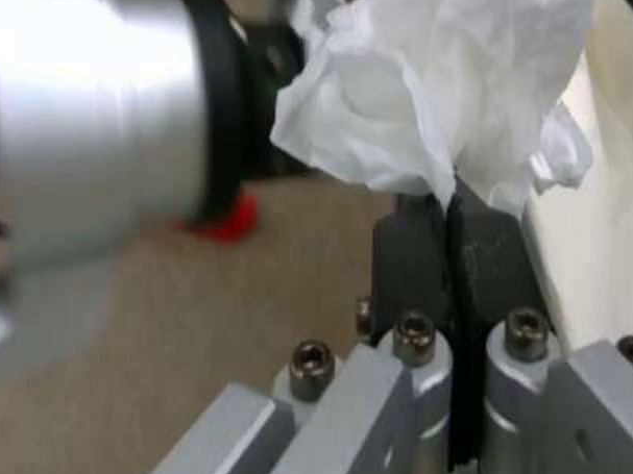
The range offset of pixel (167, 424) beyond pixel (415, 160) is 0.541 m.
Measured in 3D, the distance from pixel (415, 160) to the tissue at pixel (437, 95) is 0.015 m.
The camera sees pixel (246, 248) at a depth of 0.713 m.
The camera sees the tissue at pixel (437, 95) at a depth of 0.132 m.
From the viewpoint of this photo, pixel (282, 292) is 0.675 m away.
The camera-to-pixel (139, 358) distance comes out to 0.716 m.
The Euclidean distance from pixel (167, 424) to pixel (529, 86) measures 0.627 m.
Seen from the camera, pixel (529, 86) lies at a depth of 0.129 m.
